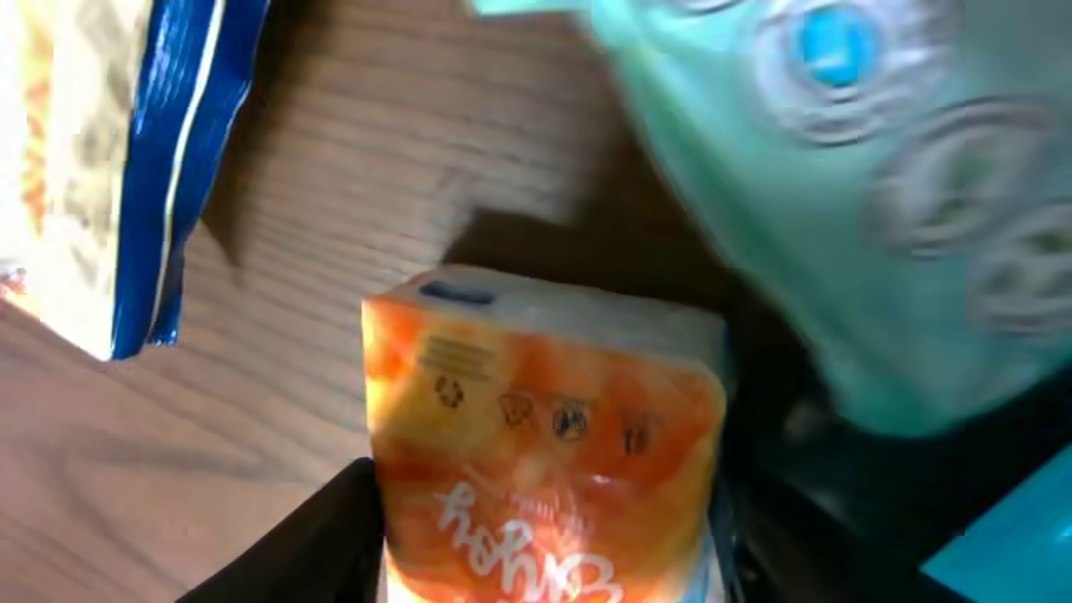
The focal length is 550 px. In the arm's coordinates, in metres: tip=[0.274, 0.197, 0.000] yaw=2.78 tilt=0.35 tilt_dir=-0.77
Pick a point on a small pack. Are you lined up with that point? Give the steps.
Small pack: at (545, 453)
Spot straight below the gripper: (530, 498)
Gap right in the image ≈ 0.007 m
Gap up in the image ≈ 0.020 m
Image right, in the arm's axes = (cos(yaw), sin(yaw)) = (cos(2.78), sin(2.78)) = (-0.935, 0.354)
Image up, in the arm's axes = (-sin(yaw), cos(yaw)) = (-0.354, -0.935)
Move = gap right × image right + gap up × image up = 0.007 × (-0.935, 0.354) + 0.020 × (-0.354, -0.935) = (-0.014, -0.016) m
New position = tip + move = (0.274, 0.197) + (-0.014, -0.016) = (0.260, 0.181) m
Distance to move = √((-0.014)² + (-0.016)²) = 0.021 m
Lined up (within 0.02 m)? 0.021 ≥ 0.02, so no
